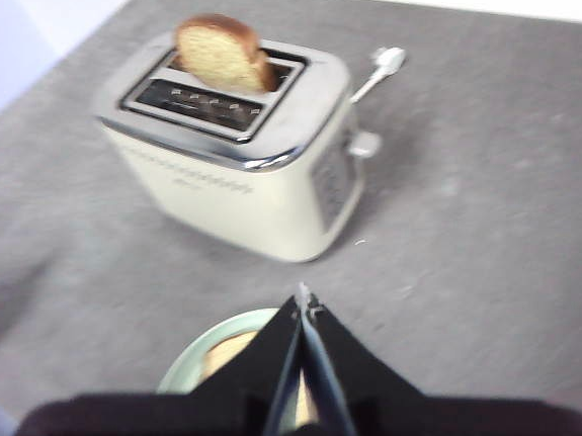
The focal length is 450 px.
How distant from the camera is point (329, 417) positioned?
0.092 meters

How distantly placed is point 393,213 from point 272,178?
0.665 feet

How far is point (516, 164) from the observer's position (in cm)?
53.6

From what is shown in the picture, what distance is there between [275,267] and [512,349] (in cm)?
25.6

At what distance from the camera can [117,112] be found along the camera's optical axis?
0.454 meters

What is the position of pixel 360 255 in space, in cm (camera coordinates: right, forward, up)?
(7.9, 51.3, -4.2)

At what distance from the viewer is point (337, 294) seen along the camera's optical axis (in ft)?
1.611

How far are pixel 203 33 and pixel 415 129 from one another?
0.990 ft

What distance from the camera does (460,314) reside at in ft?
1.476

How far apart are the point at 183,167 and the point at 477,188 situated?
1.092 ft

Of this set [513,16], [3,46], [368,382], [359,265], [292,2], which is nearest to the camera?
[368,382]

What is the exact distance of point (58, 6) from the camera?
133.5cm

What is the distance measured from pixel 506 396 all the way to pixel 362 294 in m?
0.161

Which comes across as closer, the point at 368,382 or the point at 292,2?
the point at 368,382

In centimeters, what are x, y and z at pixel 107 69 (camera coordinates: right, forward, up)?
(-33.3, 84.5, 27.1)

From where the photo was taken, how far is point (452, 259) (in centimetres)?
48.5

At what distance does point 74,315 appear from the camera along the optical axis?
548mm

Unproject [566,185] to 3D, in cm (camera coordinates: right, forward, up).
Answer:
(30.8, 50.5, 3.6)

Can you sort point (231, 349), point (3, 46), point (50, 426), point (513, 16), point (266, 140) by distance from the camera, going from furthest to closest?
point (3, 46) > point (513, 16) > point (231, 349) > point (266, 140) > point (50, 426)

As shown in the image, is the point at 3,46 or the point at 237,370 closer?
the point at 237,370

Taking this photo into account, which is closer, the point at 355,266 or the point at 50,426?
the point at 50,426

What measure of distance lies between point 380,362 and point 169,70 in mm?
458

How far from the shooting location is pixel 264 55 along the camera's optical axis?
1.473ft
